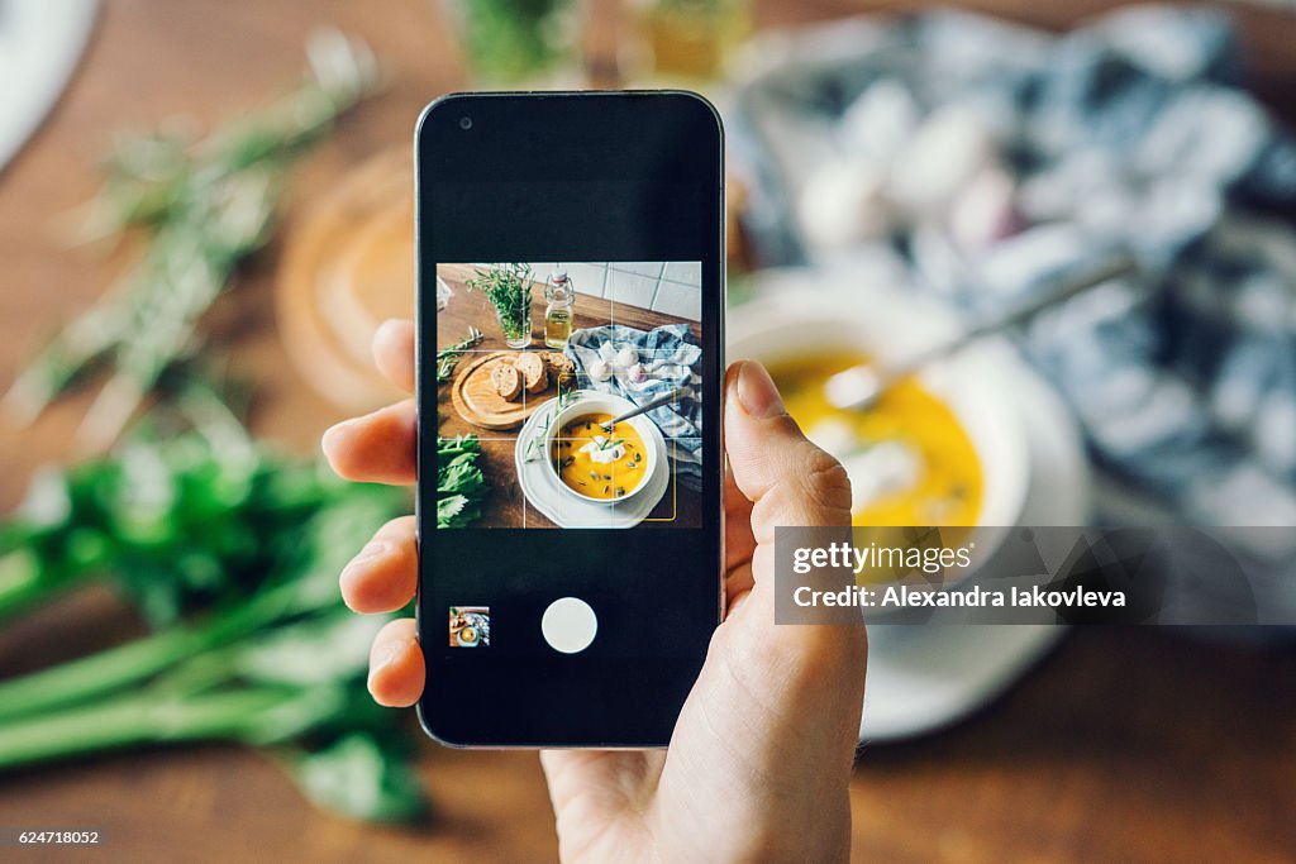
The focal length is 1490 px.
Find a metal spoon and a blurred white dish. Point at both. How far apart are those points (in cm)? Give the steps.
Metal spoon: pixel (881, 380), depth ≈ 76.0 cm
Blurred white dish: pixel (1001, 442), depth ≈ 72.1 cm
Gap across the image ≈ 6.1 cm
Depth gap = 76.0 − 72.1 = 3.9 cm
Distance = √(gap across the image² + depth gap²) = √(6.1² + 3.9²) = 7.2 cm
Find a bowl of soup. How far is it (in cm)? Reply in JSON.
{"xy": [911, 424], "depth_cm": 77.5}
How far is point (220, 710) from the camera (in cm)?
74.7
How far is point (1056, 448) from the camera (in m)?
0.762
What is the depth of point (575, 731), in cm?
62.0
